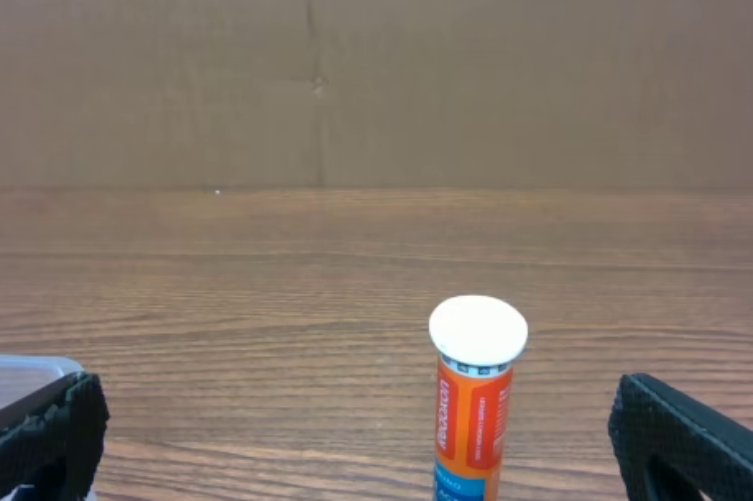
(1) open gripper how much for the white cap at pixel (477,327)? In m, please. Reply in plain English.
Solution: For the white cap at pixel (477,327), the width is 0.035 m.
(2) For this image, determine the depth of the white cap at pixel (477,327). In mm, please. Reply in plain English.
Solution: The white cap at pixel (477,327) lies at roughly 194 mm from the camera.
